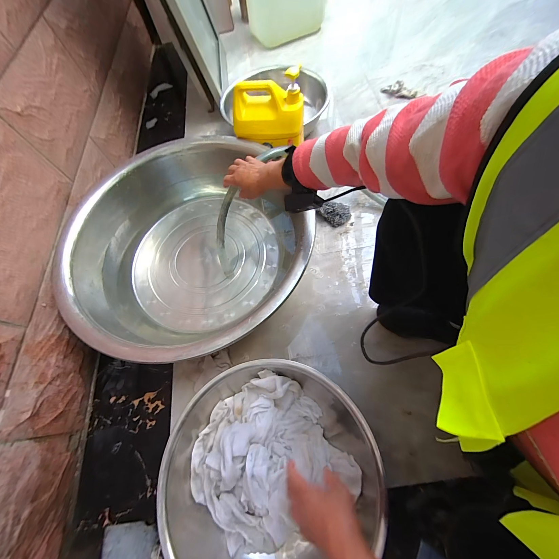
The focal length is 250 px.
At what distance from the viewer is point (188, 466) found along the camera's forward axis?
507 mm

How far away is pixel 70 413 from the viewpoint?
22.15 inches

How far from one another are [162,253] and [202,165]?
0.959 ft

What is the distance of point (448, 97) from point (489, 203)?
0.348ft

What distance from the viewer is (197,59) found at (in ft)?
2.865

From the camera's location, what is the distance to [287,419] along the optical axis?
0.533 m

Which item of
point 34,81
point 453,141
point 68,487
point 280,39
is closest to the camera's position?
point 453,141

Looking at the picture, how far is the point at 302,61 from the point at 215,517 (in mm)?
1866

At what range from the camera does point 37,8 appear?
669 mm

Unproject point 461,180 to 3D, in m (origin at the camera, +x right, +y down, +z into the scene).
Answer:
(0.155, -0.084, 0.210)

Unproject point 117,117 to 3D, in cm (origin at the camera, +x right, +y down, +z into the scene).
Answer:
(-62.2, -62.2, 94.8)

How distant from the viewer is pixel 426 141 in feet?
0.739

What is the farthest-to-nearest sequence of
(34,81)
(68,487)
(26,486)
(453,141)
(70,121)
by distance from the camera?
(70,121), (34,81), (68,487), (26,486), (453,141)

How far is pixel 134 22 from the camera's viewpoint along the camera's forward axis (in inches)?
48.54

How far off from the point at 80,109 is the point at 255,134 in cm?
56.8

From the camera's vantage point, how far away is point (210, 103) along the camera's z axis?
1.079 meters

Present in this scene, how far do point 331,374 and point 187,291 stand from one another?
17.29 inches

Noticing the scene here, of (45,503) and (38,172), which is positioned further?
(38,172)

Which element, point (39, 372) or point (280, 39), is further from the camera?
point (280, 39)

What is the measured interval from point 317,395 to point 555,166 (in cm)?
52.2

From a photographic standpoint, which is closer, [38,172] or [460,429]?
[460,429]

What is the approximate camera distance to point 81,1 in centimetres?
86.5

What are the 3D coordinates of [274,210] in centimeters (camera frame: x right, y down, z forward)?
(-1.5, -22.8, 81.9)
